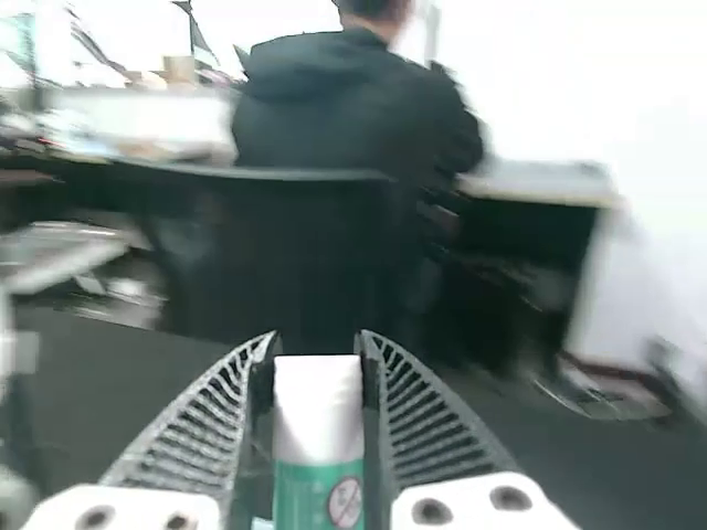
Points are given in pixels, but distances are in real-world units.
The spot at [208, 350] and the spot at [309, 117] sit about 39 cm from each other.
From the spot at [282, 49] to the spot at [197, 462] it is 75 cm.
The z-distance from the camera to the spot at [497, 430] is 43 cm.
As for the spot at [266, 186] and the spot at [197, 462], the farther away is the spot at [266, 186].
